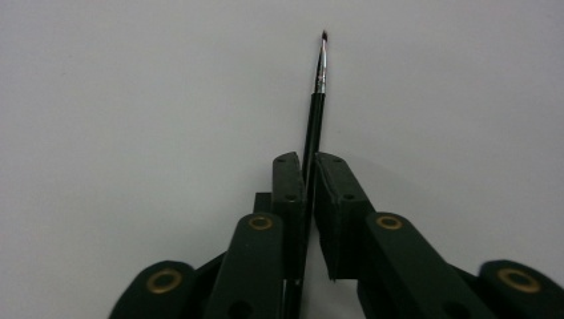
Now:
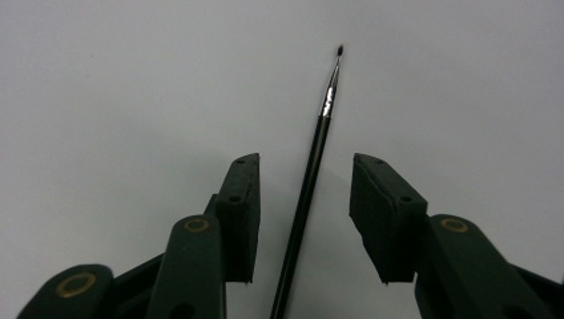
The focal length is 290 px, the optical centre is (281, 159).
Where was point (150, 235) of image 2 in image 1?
[124, 243]
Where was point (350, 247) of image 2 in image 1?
hidden
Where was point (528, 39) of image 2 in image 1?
[508, 19]
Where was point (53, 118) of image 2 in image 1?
[19, 117]
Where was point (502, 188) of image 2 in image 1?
[532, 155]
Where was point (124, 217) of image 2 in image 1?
[92, 222]
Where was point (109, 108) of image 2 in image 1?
[86, 103]
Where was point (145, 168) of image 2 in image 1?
[123, 162]
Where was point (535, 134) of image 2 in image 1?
[547, 100]
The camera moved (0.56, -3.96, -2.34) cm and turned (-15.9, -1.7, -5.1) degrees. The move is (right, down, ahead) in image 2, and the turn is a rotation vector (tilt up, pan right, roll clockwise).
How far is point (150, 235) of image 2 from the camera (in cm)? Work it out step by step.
Same point in image 1: (124, 243)
Lens distortion: small
Corrected for the turn = (124, 243) rotated by (15.9, 1.7, 5.1) degrees = (137, 147)
Shift in y = 147 − 235 = -88 px
Pixels from centre = 147 − 159 = -12 px
Depth = (focal length × move down − pixels from centre × move ahead) ÷ shift = (290 × (-3.96) − (-12) × (-2.34)) ÷ (-88) = (-1148.4 − 28.08) ÷ (-88) = -1176.48 ÷ (-88) = 13.4 cm
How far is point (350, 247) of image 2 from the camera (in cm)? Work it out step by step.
Same point in image 1: hidden, so can't triangulate
Depth ≈ 13.6 cm
